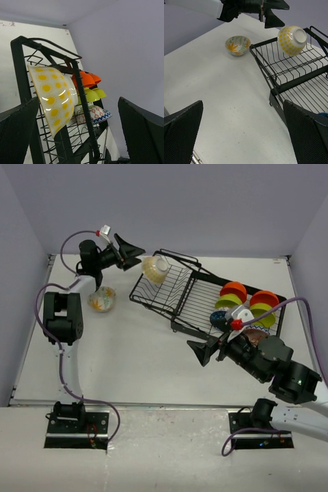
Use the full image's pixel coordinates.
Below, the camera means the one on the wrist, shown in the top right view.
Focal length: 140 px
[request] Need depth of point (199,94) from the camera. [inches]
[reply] around 21.0in
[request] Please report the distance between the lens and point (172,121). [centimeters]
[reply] around 8.8cm
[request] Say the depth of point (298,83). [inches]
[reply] around 20.3in
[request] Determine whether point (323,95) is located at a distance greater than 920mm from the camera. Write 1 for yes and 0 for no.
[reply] 0
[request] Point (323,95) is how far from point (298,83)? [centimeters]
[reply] around 9.7cm
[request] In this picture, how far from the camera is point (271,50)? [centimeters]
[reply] around 66.8cm
